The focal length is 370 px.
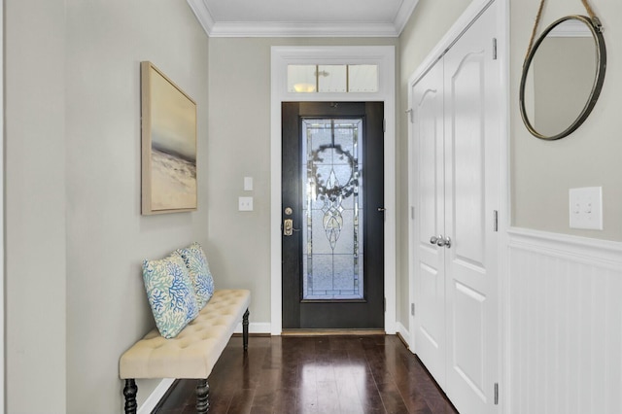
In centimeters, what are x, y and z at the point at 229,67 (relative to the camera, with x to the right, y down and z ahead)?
(-72, -123, 326)

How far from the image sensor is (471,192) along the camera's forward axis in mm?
1875

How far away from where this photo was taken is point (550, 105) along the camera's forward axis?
4.13 ft

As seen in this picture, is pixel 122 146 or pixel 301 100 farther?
pixel 301 100

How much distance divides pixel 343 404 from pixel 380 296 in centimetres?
132

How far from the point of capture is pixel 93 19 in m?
1.50

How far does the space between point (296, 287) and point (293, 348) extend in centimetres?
53

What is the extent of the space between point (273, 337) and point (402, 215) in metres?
1.54

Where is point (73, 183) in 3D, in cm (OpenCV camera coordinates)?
(-88, -9, 136)

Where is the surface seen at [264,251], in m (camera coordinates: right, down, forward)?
(-0.41, 0.39, 3.27)

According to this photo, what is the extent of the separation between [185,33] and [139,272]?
1.75 meters

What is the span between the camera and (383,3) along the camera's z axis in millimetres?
2895

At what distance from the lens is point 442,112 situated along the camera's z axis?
7.42 feet

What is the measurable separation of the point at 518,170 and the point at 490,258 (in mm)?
442

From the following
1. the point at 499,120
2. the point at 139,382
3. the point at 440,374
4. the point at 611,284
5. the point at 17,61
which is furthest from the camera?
the point at 440,374

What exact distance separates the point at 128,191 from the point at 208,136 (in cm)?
156

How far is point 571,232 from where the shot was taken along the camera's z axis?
1.17 meters

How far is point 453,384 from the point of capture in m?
2.10

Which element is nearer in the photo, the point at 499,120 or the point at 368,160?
the point at 499,120

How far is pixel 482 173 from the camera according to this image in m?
1.76

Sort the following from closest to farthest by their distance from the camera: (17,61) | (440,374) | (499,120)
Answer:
(17,61) → (499,120) → (440,374)

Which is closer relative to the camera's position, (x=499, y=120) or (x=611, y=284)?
(x=611, y=284)

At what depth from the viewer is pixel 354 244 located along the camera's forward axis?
3.32 meters
